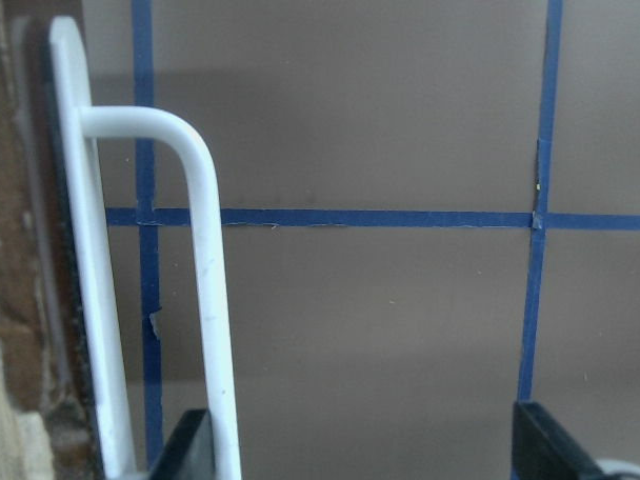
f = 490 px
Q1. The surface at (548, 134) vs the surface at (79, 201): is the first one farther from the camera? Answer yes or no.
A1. Yes.

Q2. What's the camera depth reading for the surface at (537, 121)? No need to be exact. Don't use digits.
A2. Thirty centimetres.

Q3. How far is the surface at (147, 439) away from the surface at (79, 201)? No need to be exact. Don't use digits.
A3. Nineteen centimetres.

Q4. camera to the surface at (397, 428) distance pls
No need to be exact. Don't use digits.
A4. Thirty-two centimetres.

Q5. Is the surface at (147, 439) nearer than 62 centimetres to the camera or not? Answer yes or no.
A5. Yes.

